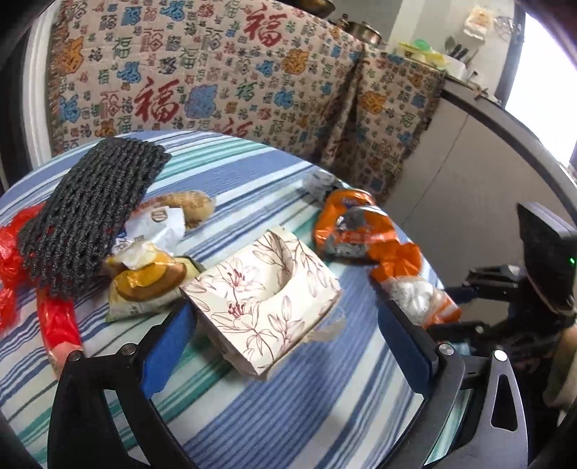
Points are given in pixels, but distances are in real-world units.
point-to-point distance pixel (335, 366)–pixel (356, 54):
884 millimeters.
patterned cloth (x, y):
(216, 79)
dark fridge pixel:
Not visible.
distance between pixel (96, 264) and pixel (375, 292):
218 millimeters.
